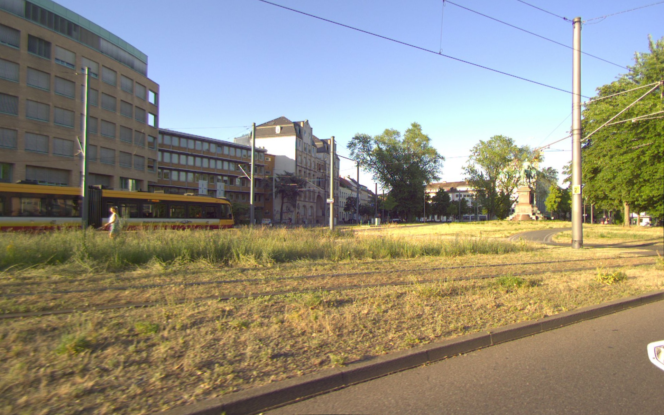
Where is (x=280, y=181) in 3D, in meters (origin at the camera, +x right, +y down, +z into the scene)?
(-11.45, -5.90, 72.42)

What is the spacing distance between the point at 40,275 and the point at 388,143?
219 ft

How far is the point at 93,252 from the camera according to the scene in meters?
8.14

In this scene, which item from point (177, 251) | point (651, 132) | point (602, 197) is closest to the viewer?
point (177, 251)

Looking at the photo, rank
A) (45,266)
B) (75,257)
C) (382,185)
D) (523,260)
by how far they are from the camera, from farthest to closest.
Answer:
1. (382,185)
2. (523,260)
3. (75,257)
4. (45,266)

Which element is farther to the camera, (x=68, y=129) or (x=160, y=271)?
(x=68, y=129)

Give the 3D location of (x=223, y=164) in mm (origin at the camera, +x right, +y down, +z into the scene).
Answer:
(-23761, -9383, 72645)

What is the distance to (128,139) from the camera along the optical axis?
50107mm

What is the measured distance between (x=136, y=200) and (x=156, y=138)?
1297 inches

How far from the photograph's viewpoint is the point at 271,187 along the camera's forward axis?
69.8m

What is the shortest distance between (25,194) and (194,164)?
45.0m

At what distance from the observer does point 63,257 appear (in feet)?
26.4

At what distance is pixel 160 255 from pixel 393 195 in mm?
66992

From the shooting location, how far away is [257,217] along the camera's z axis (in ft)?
233

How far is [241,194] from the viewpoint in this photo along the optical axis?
257ft

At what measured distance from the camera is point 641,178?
104 ft

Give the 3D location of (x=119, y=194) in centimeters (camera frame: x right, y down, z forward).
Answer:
(-1681, -117, 2659)

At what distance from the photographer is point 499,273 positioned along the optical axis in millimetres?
8413

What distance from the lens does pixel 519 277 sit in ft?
25.2

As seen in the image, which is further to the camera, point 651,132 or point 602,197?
point 602,197

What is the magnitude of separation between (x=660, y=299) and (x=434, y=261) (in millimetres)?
5212

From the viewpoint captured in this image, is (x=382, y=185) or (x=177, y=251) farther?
(x=382, y=185)

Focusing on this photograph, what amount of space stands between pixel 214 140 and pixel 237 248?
2574 inches
